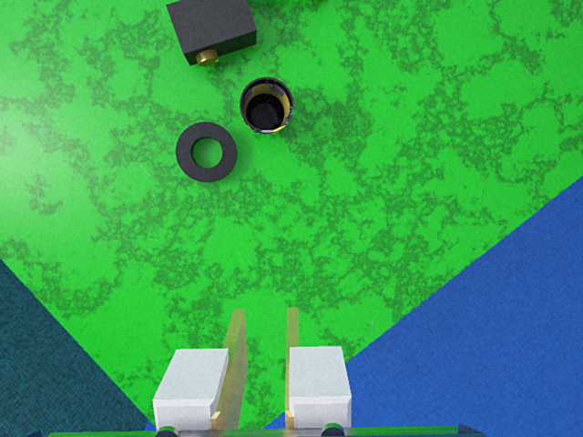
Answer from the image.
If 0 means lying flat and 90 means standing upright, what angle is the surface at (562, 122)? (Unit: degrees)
0
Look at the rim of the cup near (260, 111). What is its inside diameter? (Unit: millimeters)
44
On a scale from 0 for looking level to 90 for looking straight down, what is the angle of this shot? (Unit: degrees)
82
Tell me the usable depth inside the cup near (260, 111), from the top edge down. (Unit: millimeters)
73
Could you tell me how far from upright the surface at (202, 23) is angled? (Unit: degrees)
90
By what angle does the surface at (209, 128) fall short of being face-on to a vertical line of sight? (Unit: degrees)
0
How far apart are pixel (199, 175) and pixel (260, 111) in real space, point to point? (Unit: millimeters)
94
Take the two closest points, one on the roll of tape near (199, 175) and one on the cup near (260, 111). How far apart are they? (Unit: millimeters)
20
